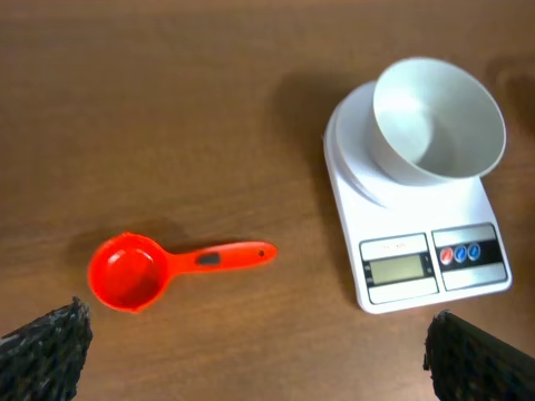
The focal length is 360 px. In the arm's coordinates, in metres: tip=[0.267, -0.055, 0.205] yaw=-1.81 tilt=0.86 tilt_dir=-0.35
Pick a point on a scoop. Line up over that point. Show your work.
Scoop: at (134, 267)
Spot straight below the gripper: (228, 343)
Offset right in the picture ≈ -0.080 m
Offset up in the picture ≈ 0.058 m
Picture right, in the arm's axes = (cos(yaw), sin(yaw)) = (cos(-1.81), sin(-1.81)) = (-0.237, -0.972)
Picture up, in the arm's axes = (-sin(yaw), cos(yaw)) = (0.972, -0.237)
Move = offset right × picture right + offset up × picture up = -0.080 × (-0.237, -0.972) + 0.058 × (0.972, -0.237) = (0.075, 0.064) m
Goal = tip + move = (0.267, -0.055) + (0.075, 0.064) = (0.342, 0.009) m
Distance to move = √(0.075² + 0.064²) = 0.099 m
Lined up to begin with (within 0.02 m)? 0.099 ≥ 0.02, so no
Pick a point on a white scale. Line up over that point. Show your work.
White scale: at (421, 230)
Spot straight below the gripper: (228, 343)
Offset right in the picture ≈ 0.173 m
Offset up in the picture ≈ 0.099 m
Picture right, in the arm's axes = (cos(yaw), sin(yaw)) = (cos(-1.81), sin(-1.81)) = (-0.237, -0.972)
Picture up, in the arm's axes = (-sin(yaw), cos(yaw)) = (0.972, -0.237)
Move = offset right × picture right + offset up × picture up = 0.173 × (-0.237, -0.972) + 0.099 × (0.972, -0.237) = (0.055, -0.192) m
Goal = tip + move = (0.267, -0.055) + (0.055, -0.192) = (0.322, -0.247) m
Distance to move = √(0.055² + (-0.192)²) = 0.200 m
Lined up to begin with (within 0.02 m)? 0.200 ≥ 0.02, so no
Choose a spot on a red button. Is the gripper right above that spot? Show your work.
Red button: at (446, 254)
Spot straight below the gripper: (228, 343)
Offset right in the picture ≈ 0.195 m
Offset up in the picture ≈ 0.076 m
Picture right, in the arm's axes = (cos(yaw), sin(yaw)) = (cos(-1.81), sin(-1.81)) = (-0.237, -0.972)
Picture up, in the arm's axes = (-sin(yaw), cos(yaw)) = (0.972, -0.237)
Move = offset right × picture right + offset up × picture up = 0.195 × (-0.237, -0.972) + 0.076 × (0.972, -0.237) = (0.028, -0.208) m
Goal = tip + move = (0.267, -0.055) + (0.028, -0.208) = (0.295, -0.263) m
Distance to move = √(0.028² + (-0.208)²) = 0.210 m
Lined up (within 0.02 m)? 0.210 ≥ 0.02, so no
